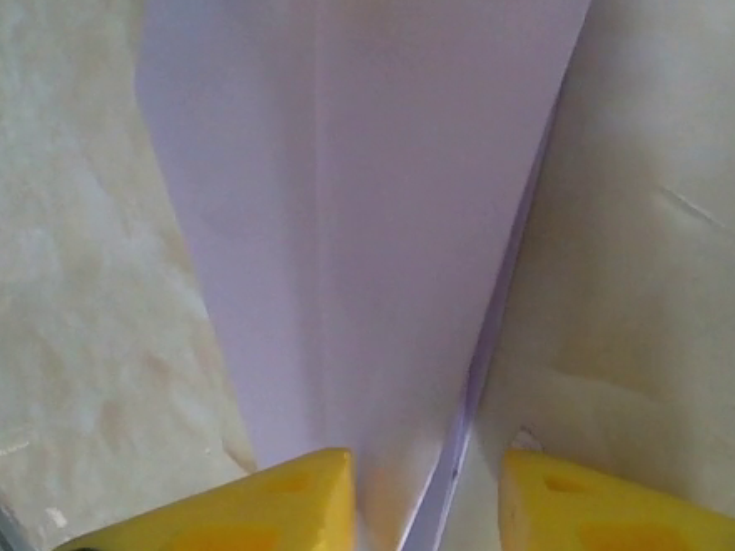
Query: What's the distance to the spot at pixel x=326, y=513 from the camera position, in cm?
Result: 7.4 cm
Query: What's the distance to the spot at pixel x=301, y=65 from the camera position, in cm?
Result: 11.4 cm
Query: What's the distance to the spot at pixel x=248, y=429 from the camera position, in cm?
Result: 13.8 cm
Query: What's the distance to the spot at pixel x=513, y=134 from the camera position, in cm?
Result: 8.8 cm
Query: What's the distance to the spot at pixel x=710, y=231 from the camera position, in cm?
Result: 7.3 cm
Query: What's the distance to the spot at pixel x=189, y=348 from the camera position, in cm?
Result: 14.9 cm
